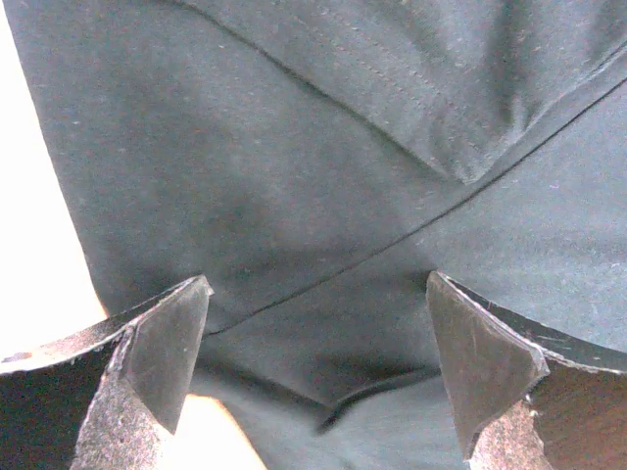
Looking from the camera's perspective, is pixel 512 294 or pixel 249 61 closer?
pixel 249 61

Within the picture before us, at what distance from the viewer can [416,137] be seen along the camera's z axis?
12.6cm

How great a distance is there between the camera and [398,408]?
0.159 metres

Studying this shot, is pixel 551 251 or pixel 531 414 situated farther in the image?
pixel 551 251

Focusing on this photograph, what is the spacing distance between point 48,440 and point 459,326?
10.2 cm

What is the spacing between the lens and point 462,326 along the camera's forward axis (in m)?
0.112

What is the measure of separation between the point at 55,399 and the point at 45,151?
9.9 cm

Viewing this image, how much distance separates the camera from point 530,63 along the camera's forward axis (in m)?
0.117

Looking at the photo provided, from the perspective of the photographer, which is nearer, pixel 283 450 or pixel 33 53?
pixel 33 53

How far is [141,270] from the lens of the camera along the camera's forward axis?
0.477 ft

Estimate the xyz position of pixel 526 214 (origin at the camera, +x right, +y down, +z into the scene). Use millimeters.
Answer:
(74, -8, 136)

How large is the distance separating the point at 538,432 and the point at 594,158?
102 millimetres

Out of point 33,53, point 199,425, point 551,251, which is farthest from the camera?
point 199,425

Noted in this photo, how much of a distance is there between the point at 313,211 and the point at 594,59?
0.325ft

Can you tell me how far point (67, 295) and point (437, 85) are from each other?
15.5cm

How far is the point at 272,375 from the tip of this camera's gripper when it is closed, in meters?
0.045

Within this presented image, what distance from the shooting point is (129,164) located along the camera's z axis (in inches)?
5.27

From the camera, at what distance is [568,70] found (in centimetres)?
11.6

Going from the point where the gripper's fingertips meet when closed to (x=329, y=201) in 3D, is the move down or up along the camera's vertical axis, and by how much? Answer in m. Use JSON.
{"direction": "up", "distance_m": 0.031}

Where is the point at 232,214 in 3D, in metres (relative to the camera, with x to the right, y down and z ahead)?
(-0.031, -0.008, 0.138)

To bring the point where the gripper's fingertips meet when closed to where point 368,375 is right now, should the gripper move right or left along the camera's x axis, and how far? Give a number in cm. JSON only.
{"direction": "right", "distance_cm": 2.2}

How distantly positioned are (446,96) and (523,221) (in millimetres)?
53

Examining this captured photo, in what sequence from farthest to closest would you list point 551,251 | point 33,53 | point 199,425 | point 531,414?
1. point 199,425
2. point 551,251
3. point 33,53
4. point 531,414

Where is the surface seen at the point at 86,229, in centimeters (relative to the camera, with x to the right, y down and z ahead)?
(-8.5, -0.3, 14.0)

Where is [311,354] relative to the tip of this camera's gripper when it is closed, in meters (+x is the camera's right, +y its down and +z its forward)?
(-0.002, 0.029, 0.006)

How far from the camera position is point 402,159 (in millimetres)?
131

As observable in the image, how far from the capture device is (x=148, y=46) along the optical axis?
120 millimetres
